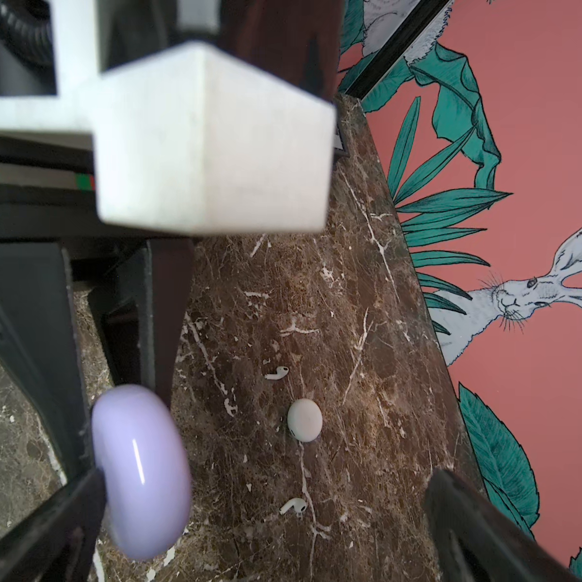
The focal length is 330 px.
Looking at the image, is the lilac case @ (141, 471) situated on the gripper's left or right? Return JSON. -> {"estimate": "left"}
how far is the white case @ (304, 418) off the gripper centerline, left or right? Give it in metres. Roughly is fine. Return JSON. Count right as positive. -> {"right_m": 0.06}
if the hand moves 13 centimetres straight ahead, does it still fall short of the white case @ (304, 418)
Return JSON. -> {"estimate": true}
